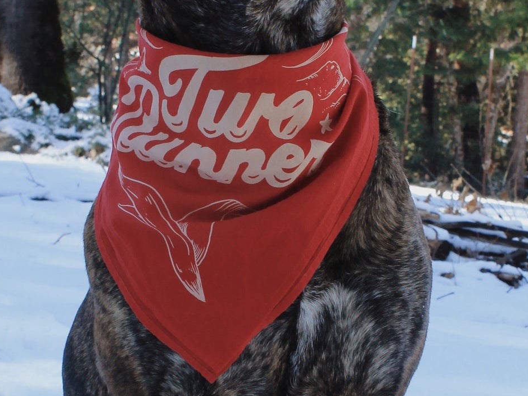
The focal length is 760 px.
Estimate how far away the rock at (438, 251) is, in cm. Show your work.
Opposite edges: (429, 247), (452, 247)
Actual size ≈ 13.6 cm
Size in pixels = 452 - 429 = 23 px
Distance = focal length * actual size / size in pixels = 760 * 13.6 / 23 = 449.4 cm
